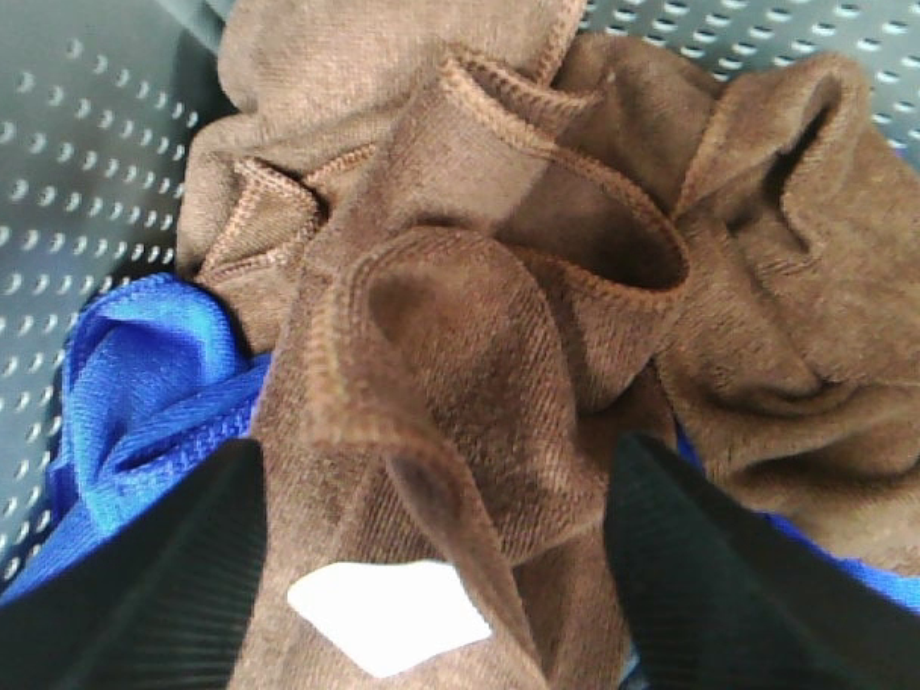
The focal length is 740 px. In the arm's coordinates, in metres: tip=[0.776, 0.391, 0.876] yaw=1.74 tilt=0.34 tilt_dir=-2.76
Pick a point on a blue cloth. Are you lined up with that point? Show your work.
Blue cloth: at (161, 386)
Spot straight below the gripper: (432, 489)
Offset right in the picture ~ -0.077 m
Offset up in the picture ~ 0.003 m
Picture right, in the arm's axes = (cos(yaw), sin(yaw)) = (cos(1.74), sin(1.74)) = (-0.168, 0.986)
Picture up, in the arm's axes = (-sin(yaw), cos(yaw)) = (-0.986, -0.168)
Move = offset right * picture right + offset up * picture up = -0.077 * (-0.168, 0.986) + 0.003 * (-0.986, -0.168) = (0.010, -0.076) m
Goal = tip + move = (0.776, 0.391) + (0.010, -0.076) = (0.786, 0.315) m
Length of the move = sqrt(0.010**2 + (-0.076)**2) = 0.077 m
Lined up (within 0.02 m)? 0.077 >= 0.02, so no
